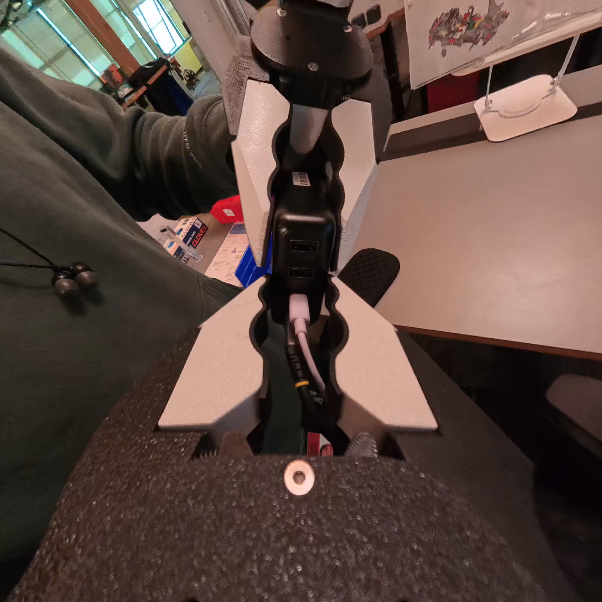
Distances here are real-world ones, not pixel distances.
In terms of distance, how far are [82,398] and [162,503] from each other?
0.229m

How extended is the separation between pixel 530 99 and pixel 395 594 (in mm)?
1018

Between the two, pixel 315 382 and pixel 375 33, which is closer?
pixel 315 382

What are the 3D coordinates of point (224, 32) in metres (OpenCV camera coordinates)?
(-1.269, -4.476, 4.215)

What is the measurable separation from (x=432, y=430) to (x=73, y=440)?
0.269 m

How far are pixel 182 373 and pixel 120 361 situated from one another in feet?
0.681

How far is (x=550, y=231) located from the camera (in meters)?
0.482

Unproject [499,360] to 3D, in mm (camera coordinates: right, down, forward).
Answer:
(806, 240, 1024)

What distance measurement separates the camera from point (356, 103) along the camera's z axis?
0.146 m

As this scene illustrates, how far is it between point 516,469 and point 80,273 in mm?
676

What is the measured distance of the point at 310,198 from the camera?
0.124 metres

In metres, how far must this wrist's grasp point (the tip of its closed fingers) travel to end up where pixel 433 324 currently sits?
0.436

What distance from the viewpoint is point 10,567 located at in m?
0.167

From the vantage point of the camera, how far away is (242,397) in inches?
2.71

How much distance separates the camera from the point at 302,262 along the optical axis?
12.2cm

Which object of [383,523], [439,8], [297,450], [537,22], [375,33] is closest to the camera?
[383,523]

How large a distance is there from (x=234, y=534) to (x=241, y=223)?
3.220 feet

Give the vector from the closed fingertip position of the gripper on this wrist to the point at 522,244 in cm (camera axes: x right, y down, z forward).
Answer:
(43.3, -9.7, 34.1)

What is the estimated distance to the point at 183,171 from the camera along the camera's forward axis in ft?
0.965

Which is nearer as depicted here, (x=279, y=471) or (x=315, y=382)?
(x=279, y=471)

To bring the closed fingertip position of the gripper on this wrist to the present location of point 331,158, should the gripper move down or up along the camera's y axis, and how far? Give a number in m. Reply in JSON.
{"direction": "up", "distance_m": 0.071}

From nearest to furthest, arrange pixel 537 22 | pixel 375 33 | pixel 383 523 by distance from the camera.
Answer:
pixel 383 523
pixel 537 22
pixel 375 33

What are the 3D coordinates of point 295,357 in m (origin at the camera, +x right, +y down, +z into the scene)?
(-0.002, 0.026, 0.118)

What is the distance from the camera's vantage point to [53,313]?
208mm

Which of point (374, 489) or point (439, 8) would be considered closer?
point (374, 489)

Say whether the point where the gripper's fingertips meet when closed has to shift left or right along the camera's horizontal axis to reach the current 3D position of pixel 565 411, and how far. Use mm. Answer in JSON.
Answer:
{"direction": "right", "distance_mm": 405}

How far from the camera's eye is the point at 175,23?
4290 mm
